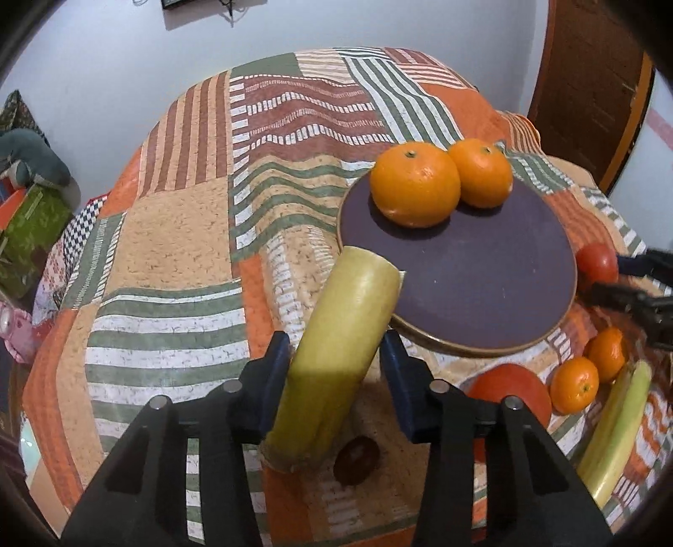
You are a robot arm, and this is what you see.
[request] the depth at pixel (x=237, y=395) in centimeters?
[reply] Close to 7.1 cm.
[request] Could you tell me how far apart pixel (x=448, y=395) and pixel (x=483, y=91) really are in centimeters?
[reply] I get 195.8 cm.
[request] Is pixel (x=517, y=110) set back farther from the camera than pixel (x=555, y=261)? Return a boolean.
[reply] true
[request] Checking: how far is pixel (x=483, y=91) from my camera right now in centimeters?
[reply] Depth: 122.4 cm.
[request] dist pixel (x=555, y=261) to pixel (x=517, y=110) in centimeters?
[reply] Roughly 225.7 cm in a straight line.
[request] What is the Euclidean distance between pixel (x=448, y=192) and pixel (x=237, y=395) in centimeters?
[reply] 16.6 cm or so.
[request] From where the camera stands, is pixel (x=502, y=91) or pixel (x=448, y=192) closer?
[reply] I'd say pixel (x=448, y=192).
